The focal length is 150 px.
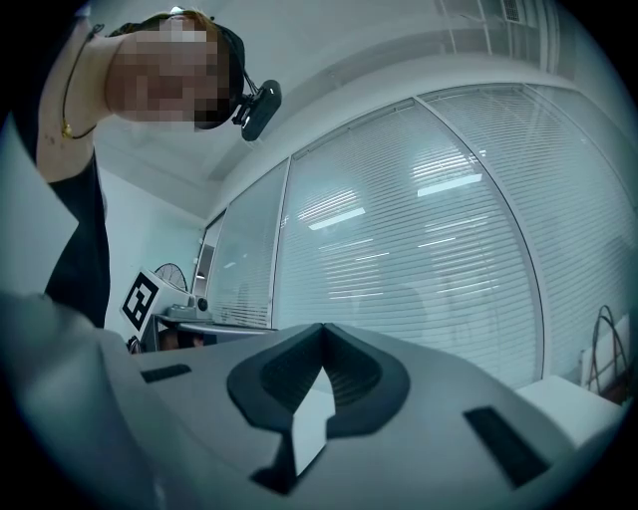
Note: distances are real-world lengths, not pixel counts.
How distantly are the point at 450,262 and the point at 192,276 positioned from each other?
8.774ft

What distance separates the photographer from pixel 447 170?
1.560 feet

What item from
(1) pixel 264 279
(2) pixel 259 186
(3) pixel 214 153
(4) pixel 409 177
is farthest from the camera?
(3) pixel 214 153

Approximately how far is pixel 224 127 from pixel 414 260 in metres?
2.679

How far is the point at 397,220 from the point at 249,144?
92.50 inches

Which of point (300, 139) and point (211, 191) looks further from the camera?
point (211, 191)

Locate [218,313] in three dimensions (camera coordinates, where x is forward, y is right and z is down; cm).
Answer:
(100.4, -80.4, 48.7)

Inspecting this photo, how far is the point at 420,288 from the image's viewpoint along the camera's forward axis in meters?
0.433

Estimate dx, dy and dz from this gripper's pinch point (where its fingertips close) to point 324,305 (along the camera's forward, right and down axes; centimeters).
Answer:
(48.4, 2.2, 16.6)

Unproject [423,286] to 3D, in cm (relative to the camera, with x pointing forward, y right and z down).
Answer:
(43.0, 33.4, 11.4)

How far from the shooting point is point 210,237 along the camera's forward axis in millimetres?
2007

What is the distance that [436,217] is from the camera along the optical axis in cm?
46.5

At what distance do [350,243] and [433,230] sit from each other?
0.322 m

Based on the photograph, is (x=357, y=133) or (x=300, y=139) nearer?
(x=357, y=133)

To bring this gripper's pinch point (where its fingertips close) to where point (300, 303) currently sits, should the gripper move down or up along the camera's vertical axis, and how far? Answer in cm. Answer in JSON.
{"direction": "down", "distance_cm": 18.0}

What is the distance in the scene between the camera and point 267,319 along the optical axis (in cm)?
69.4

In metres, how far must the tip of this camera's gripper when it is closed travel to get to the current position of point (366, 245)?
0.517

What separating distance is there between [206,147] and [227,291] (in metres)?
2.378

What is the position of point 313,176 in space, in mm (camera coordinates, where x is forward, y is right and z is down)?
(911, -48, -484)

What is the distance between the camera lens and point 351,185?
723 mm

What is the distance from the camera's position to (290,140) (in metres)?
1.271

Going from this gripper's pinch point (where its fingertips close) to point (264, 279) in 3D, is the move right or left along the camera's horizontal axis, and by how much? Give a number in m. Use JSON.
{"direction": "left", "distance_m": 0.309}

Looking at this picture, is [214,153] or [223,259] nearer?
[223,259]

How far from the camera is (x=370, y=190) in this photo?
0.654 meters

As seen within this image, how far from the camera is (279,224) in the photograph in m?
0.892

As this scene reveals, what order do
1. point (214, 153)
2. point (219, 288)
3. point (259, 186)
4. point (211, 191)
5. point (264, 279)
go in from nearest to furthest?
1. point (264, 279)
2. point (219, 288)
3. point (259, 186)
4. point (214, 153)
5. point (211, 191)

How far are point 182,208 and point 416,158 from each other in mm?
2942
